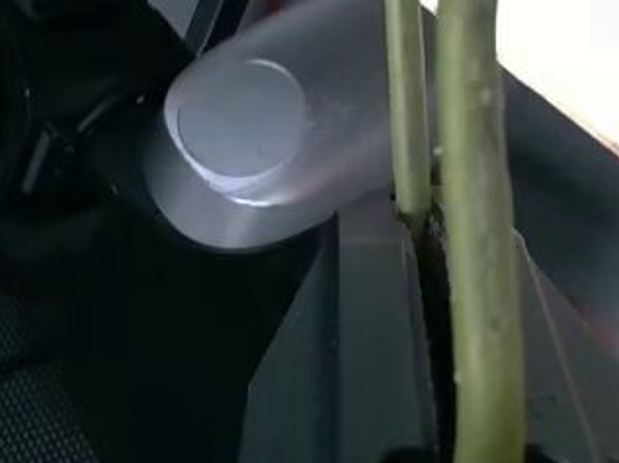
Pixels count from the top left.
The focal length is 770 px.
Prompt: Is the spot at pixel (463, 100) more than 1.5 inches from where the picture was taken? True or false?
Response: true

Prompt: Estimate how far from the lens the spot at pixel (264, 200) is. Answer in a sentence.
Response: It's roughly 13.0 inches from the lens.

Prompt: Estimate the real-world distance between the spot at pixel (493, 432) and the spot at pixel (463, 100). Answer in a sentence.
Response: I get 1.0 inches.

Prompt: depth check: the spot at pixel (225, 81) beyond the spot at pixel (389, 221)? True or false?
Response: true

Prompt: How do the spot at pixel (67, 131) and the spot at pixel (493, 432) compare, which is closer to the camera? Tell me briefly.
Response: Should be the spot at pixel (493, 432).

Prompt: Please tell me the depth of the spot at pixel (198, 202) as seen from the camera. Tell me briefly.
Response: 13.1 inches.

